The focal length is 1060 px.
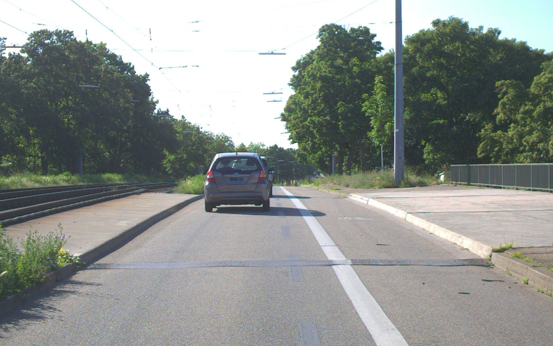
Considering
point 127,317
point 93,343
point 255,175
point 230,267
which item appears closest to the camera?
point 93,343

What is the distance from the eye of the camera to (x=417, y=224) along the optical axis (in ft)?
73.4

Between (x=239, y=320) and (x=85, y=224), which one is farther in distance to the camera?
(x=85, y=224)

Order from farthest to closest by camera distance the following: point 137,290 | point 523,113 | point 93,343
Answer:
point 523,113
point 137,290
point 93,343

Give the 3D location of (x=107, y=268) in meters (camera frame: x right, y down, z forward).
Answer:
(-2.19, 1.22, 13.74)

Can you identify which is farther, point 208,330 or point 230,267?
point 230,267

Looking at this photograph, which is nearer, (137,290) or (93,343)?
(93,343)

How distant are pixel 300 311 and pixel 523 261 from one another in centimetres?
444

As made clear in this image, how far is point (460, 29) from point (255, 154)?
125ft

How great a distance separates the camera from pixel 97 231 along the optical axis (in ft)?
59.4

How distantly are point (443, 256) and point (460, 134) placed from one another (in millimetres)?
46943

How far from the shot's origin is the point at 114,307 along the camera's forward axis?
10.3 meters

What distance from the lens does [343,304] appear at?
1067 cm

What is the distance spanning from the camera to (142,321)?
31.3 feet

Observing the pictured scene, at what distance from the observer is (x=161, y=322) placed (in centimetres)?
946

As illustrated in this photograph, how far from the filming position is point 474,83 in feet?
201

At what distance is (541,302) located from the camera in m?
11.0

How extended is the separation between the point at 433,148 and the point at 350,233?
53.0 m

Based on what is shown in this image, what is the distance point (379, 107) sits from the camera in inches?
2323

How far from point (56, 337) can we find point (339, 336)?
233 cm

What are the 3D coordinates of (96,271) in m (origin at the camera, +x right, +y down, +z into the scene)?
(-2.29, 1.24, 13.47)

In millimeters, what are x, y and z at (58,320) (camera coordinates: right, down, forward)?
(-1968, 1323, 9603)

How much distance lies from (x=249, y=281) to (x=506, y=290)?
9.61 feet
